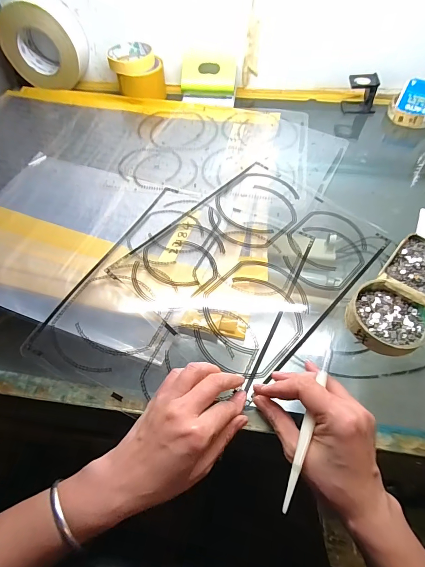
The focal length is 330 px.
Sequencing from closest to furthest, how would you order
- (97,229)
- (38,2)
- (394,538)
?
(394,538), (97,229), (38,2)

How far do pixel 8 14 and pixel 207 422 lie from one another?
75.4cm

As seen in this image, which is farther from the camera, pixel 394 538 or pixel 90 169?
pixel 90 169

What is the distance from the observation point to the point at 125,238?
42.7cm

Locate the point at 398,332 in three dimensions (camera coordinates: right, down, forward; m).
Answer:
(0.198, 0.053, 0.351)

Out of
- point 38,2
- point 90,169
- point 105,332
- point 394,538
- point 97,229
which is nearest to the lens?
point 394,538

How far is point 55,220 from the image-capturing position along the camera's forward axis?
0.45 meters

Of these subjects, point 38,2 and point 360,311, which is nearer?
point 360,311

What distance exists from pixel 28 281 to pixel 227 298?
249 mm

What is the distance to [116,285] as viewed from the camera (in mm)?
379

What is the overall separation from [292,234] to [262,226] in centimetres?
4.1

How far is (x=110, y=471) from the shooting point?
250 mm

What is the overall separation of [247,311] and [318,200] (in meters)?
0.22

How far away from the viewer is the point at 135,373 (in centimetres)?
32.6

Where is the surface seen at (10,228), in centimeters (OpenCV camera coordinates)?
(-27.1, -7.3, 43.2)

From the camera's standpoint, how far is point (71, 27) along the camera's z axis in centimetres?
62.9

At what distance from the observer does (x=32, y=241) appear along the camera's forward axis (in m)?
0.42

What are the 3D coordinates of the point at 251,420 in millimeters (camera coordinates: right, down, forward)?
(38, 134, 312)

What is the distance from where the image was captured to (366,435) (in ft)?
0.83

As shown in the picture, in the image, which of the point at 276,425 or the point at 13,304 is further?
the point at 13,304

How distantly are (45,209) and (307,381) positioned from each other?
41.5cm

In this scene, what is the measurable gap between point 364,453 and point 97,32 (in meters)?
0.79

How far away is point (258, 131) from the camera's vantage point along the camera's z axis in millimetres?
568
